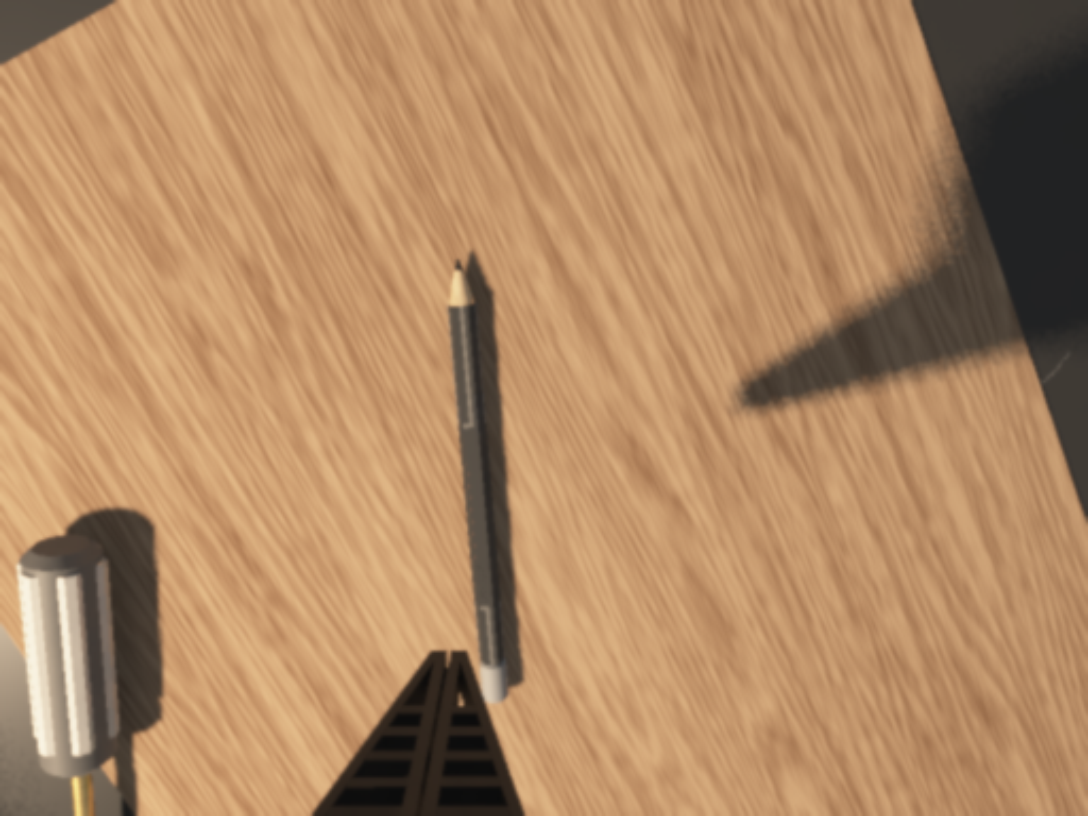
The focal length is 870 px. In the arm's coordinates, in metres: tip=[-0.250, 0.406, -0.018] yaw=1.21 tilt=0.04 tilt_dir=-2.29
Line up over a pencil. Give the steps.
Pencil: at (477, 485)
Where the gripper would land: (481, 519)
Gap right in the picture ≈ -0.001 m
Gap up in the picture ≈ 0.010 m
Picture right, in the arm's axes = (cos(yaw), sin(yaw)) = (cos(1.21), sin(1.21)) = (0.353, 0.936)
Picture up, in the arm's axes = (-sin(yaw), cos(yaw)) = (-0.936, 0.353)
Move = gap right × picture right + gap up × picture up = -0.001 × (0.353, 0.936) + 0.010 × (-0.936, 0.353) = (-0.010, 0.003) m
Target = tip + move = (-0.250, 0.406) + (-0.010, 0.003) = (-0.260, 0.409) m
Distance to move = √((-0.010)² + 0.003²) = 0.010 m
Lined up before the move (within 0.02 m)? 0.010 < 0.02, so yes
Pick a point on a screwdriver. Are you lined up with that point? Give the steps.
Screwdriver: at (71, 659)
Where the gripper would land: (481, 519)
Gap right in the picture ≈ -0.114 m
Gap up in the picture ≈ -0.039 m
Picture right, in the arm's axes = (cos(yaw), sin(yaw)) = (cos(1.21), sin(1.21)) = (0.353, 0.936)
Picture up, in the arm's axes = (-sin(yaw), cos(yaw)) = (-0.936, 0.353)
Move = gap right × picture right + gap up × picture up = -0.114 × (0.353, 0.936) + (-0.039) × (-0.936, 0.353) = (-0.004, -0.120) m
Target = tip + move = (-0.250, 0.406) + (-0.004, -0.120) = (-0.254, 0.286) m
Distance to move = √((-0.004)² + (-0.120)²) = 0.120 m
Lined up (within 0.02 m)? 0.120 ≥ 0.02, so no
